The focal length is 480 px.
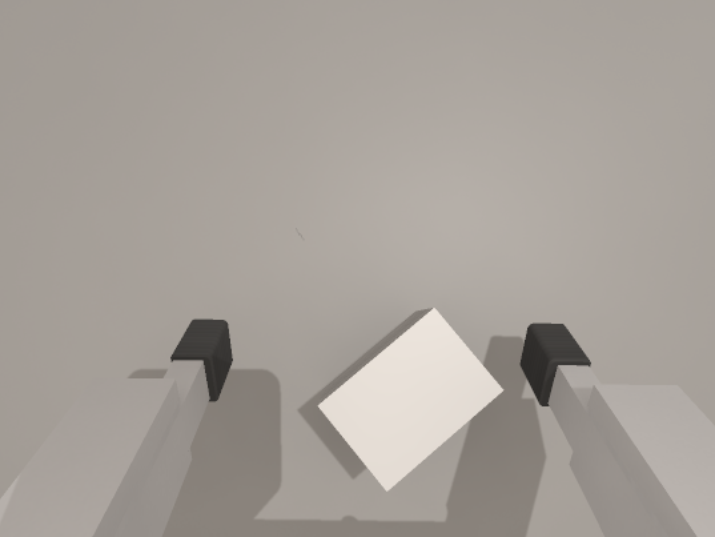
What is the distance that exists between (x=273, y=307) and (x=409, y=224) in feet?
0.161

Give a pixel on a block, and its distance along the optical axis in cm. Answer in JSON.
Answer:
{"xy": [408, 396], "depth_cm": 11.4}

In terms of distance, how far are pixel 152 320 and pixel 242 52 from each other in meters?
0.089

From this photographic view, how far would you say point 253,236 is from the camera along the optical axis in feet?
0.482

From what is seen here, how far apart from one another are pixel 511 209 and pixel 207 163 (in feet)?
0.318

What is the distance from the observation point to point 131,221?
146 millimetres

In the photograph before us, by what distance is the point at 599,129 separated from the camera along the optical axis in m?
0.155

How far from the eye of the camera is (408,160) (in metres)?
0.152

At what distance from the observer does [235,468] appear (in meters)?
0.139

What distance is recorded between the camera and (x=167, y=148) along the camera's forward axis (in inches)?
5.88

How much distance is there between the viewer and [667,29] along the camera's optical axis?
0.160 m

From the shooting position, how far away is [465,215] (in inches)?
5.91

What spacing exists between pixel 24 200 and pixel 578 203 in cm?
17.3

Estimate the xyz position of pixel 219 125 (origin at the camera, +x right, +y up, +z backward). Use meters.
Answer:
(-0.044, 0.045, -0.151)

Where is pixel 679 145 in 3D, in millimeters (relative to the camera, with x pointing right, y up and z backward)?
(103, 39, -155)
